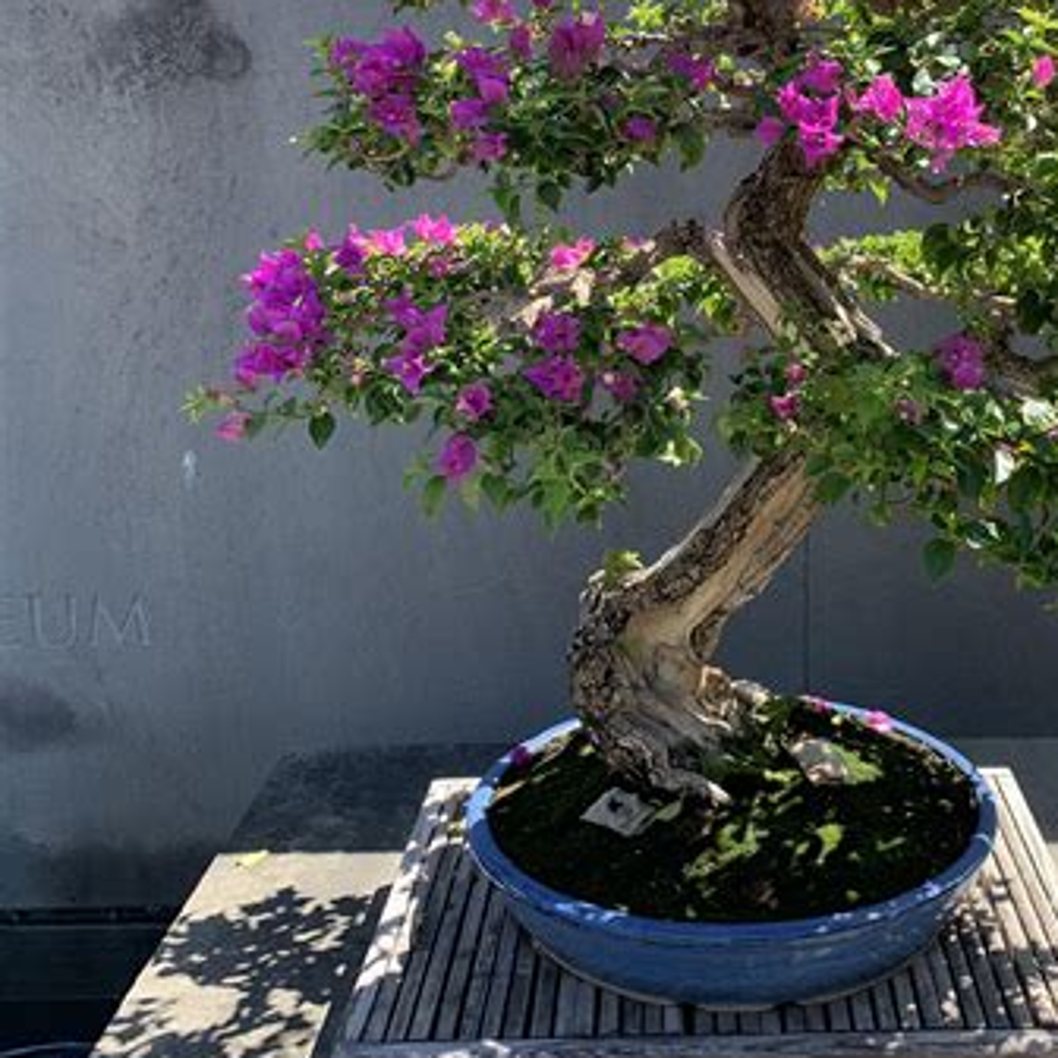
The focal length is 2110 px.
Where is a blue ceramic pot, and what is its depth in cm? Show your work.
Pixel: (732, 946)
Opposite edges: (524, 921), (939, 921)
Size in the image = 939 - 524 = 415 px
Physical size ≈ 36.1 cm
Distance = focal length * physical size / size in the image = 2110 * 36.1 / 415 = 183.5 cm
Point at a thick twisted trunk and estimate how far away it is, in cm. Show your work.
Pixel: (728, 543)
Opposite edges: (634, 782), (810, 171)
Size in the image = sqrt((810 - 634)^2 + (782 - 171)^2) = 636 px
Physical size ≈ 60.8 cm
Distance = focal length * physical size / size in the image = 2110 * 60.8 / 636 = 201.7 cm
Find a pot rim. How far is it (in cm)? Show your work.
Pixel: (725, 930)
Opposite edges: (486, 867), (990, 848)
Size in the image = sqrt((990 - 486)^2 + (867 - 848)^2) = 504 px
Physical size ≈ 45.5 cm
Distance = focal length * physical size / size in the image = 2110 * 45.5 / 504 = 190.5 cm
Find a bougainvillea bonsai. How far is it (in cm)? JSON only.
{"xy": [842, 55], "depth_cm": 173.4}
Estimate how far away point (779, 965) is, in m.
1.814
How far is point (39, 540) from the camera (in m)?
2.747
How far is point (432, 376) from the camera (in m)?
1.759
